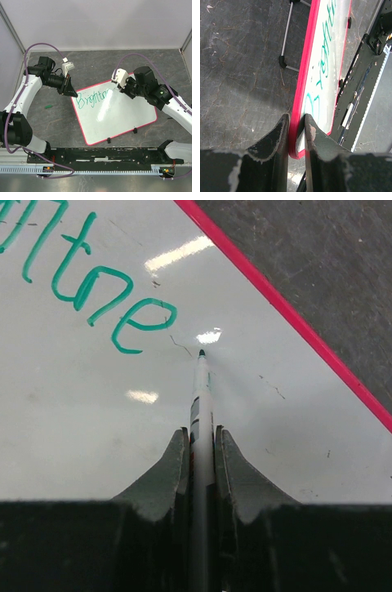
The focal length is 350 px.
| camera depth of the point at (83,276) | 18.3 cm |
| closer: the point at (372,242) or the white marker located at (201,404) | the white marker located at (201,404) |
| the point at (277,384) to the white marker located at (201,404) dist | 6.0 cm |
